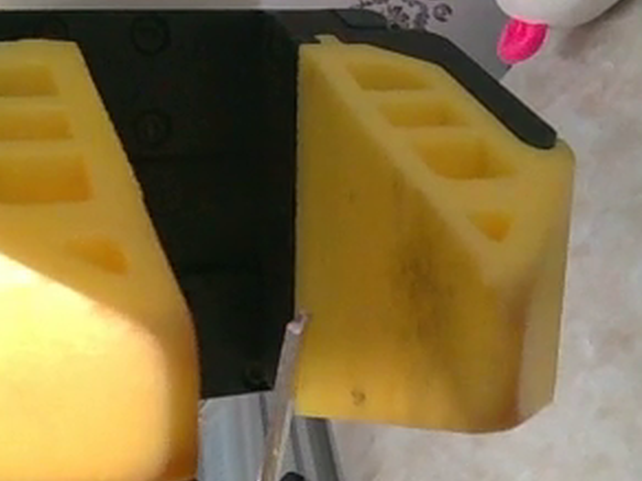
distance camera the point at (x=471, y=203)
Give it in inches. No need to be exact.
4 inches

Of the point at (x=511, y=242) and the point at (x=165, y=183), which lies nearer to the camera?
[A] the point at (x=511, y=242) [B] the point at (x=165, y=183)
A

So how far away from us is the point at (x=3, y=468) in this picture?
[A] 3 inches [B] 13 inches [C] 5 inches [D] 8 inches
A

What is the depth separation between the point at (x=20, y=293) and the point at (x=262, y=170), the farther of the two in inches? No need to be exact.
3 inches

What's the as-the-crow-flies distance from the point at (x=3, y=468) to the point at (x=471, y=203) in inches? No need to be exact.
2 inches

